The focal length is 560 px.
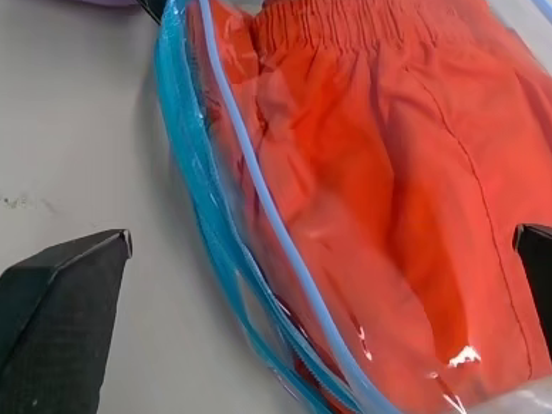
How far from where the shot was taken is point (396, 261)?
0.558ft

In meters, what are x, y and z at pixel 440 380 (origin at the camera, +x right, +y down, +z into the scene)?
(0.045, 0.048, 0.152)

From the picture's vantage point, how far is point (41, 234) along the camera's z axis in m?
0.20

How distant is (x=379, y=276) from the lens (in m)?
0.17

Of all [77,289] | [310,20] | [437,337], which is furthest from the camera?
[310,20]

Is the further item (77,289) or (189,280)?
(189,280)

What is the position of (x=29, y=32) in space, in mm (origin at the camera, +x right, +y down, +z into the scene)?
(-113, -81, 259)

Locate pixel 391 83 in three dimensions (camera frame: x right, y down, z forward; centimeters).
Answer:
(4.3, -4.6, 20.5)

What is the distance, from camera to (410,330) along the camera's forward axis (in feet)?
0.52

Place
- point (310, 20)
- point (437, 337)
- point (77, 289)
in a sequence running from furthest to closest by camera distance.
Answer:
1. point (310, 20)
2. point (437, 337)
3. point (77, 289)

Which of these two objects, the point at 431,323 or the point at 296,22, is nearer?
the point at 431,323

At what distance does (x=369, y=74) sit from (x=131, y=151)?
0.10 meters

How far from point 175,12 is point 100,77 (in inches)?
1.93

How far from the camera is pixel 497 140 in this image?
0.20 m

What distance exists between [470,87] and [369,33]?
0.05 meters

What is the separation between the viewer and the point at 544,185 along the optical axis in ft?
0.61

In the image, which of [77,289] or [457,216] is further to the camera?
[457,216]

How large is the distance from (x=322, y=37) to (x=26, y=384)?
18.4cm

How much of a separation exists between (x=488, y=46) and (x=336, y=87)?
0.241 ft

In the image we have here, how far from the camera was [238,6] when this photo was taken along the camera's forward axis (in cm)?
25.5

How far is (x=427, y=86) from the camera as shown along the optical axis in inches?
8.12

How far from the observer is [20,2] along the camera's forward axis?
0.883ft

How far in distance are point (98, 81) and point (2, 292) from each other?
0.19m
